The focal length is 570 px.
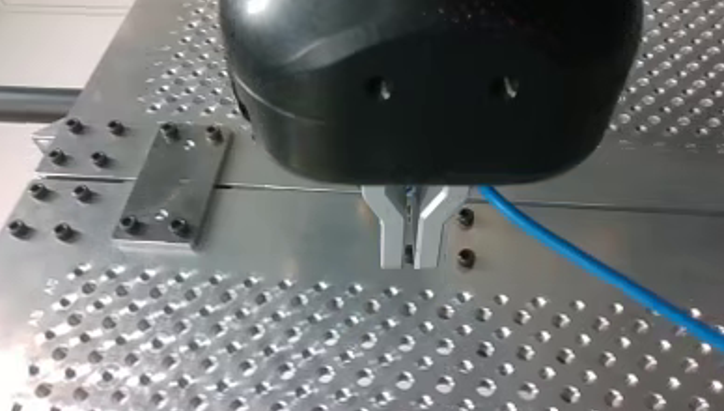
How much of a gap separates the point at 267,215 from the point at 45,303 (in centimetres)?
13.1

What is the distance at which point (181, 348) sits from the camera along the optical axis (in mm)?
296

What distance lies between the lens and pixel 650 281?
0.310 metres

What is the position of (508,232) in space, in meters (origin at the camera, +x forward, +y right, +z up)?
(0.334, 0.087, -0.016)

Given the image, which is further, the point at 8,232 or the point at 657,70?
the point at 657,70

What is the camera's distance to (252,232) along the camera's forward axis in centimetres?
34.2

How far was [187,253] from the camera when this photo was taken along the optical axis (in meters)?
0.334

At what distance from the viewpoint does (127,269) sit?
328 mm

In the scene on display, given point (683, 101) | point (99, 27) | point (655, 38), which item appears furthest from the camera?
point (99, 27)

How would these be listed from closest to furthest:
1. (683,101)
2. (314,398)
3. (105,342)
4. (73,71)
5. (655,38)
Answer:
(314,398) → (105,342) → (683,101) → (655,38) → (73,71)

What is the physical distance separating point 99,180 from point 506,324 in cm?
27.3

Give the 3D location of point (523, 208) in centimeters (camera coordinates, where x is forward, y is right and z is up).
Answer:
(34.6, 9.9, -0.2)

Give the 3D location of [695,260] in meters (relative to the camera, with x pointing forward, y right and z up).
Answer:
(0.317, 0.187, -0.031)

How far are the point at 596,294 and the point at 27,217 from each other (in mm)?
341

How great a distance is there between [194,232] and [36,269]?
9.2cm

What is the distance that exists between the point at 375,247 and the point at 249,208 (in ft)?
0.278

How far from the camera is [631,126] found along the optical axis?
38.5 centimetres

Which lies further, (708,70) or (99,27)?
(99,27)

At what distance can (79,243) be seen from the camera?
0.342 m

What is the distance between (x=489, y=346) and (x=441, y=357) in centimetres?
2.6

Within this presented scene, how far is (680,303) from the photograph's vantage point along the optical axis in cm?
30.0

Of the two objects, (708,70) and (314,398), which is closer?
(314,398)

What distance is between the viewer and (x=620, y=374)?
0.911 feet
